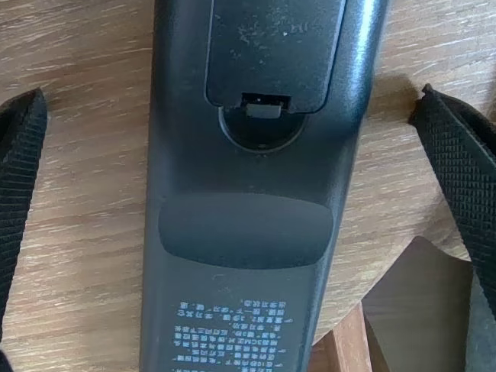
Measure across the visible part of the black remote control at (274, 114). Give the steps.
True size ≈ 4.7 cm
Edges: (150, 109), (363, 119)
Size in the image = √((363 − 150)² + (119 − 109)²) = 213 px
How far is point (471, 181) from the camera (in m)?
0.091
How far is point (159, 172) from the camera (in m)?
0.116
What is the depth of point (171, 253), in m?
0.123
